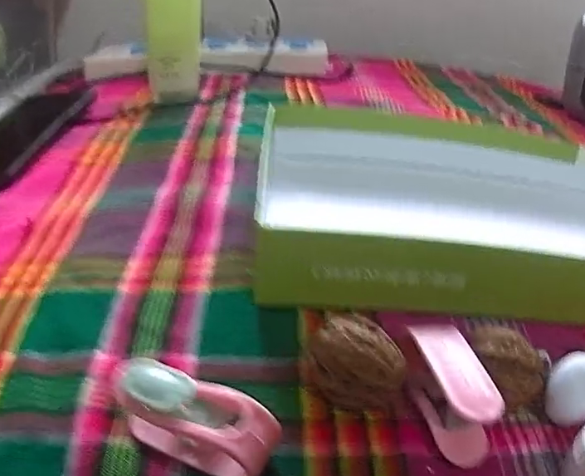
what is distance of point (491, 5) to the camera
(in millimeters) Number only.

654

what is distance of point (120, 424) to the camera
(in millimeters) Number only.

150

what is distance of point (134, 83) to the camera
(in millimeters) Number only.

488

